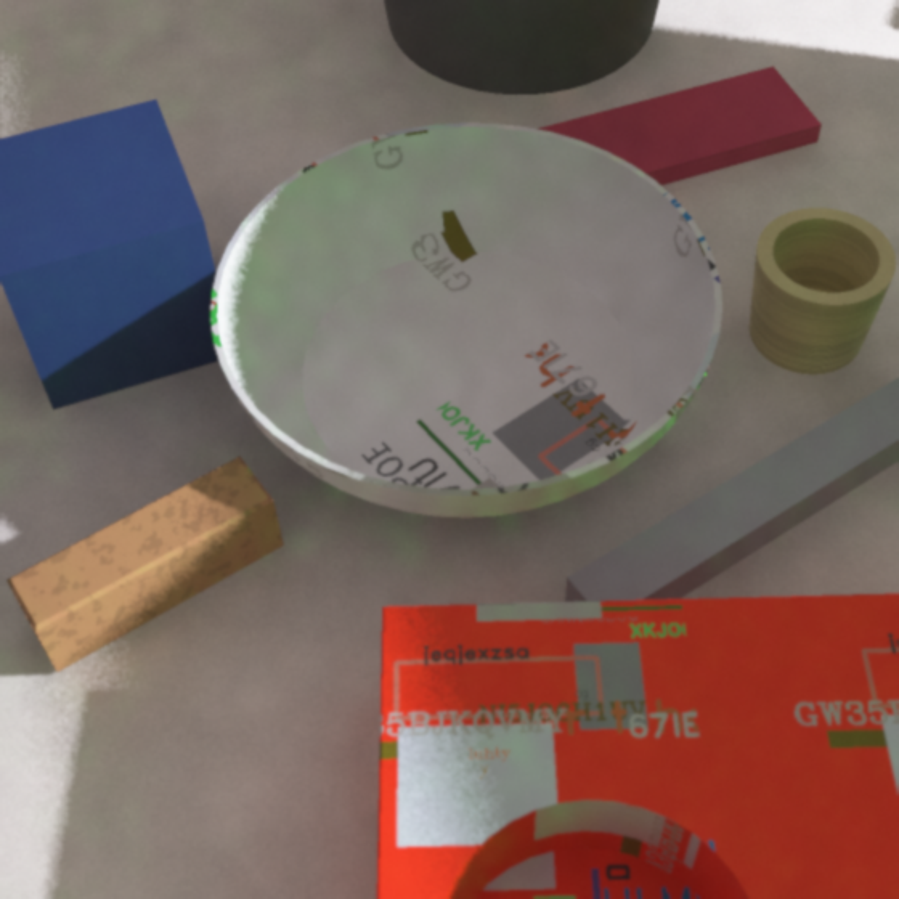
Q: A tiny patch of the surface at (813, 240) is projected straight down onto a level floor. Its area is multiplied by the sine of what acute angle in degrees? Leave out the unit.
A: 4
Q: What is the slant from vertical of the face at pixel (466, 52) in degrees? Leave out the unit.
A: 7
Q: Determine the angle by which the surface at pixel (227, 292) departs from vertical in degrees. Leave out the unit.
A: 13
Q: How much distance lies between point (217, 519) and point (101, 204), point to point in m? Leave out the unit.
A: 0.078
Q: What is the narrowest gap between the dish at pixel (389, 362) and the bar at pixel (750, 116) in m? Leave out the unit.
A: 0.015
